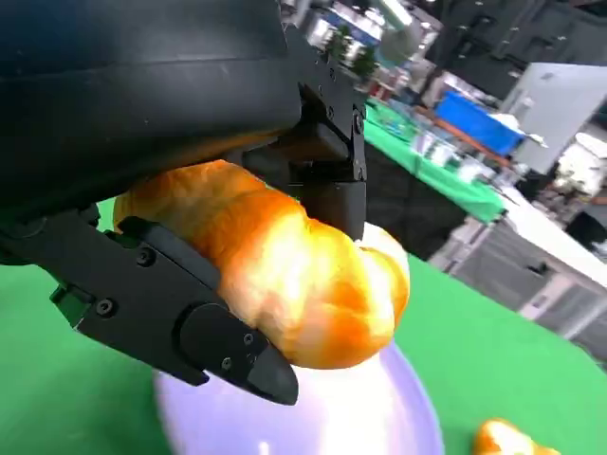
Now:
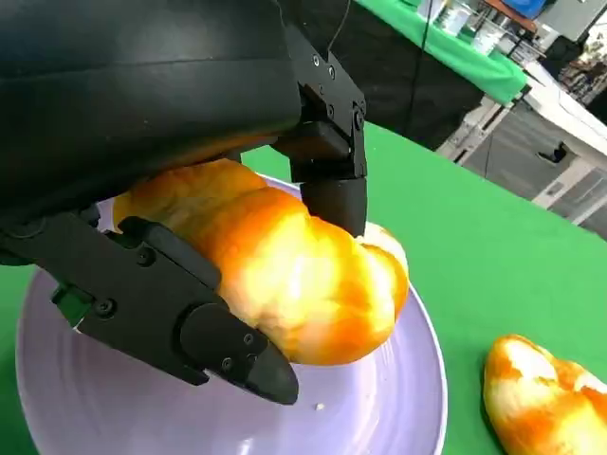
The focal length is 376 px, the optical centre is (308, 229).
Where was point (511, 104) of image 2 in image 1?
[492, 224]
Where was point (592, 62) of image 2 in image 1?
[567, 186]
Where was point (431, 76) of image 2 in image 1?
[422, 197]
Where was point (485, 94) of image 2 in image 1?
[468, 214]
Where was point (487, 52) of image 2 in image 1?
[468, 180]
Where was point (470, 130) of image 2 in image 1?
[458, 244]
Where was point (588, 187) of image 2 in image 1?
[576, 301]
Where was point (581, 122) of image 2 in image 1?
[557, 242]
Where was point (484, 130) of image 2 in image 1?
[470, 244]
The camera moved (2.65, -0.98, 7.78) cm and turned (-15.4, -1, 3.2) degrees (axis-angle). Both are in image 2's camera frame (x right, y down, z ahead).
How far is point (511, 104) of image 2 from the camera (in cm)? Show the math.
Match in image 1: (492, 224)
Lens distortion: small
Without the rotation = (492, 224) rotated by (15.4, 1, -3.2) degrees = (505, 108)
Shift in x = 505 - 511 = -6 px, too small to triangulate
Estimated depth ≈ 88.2 cm
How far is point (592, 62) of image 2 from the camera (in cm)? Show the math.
Match in image 1: (567, 186)
Lens distortion: small
Without the rotation = (567, 186) rotated by (15.4, 1, -3.2) degrees = (591, 60)
Shift in y = 60 - 62 = -2 px, too small to triangulate
Estimated depth ≈ 374.8 cm
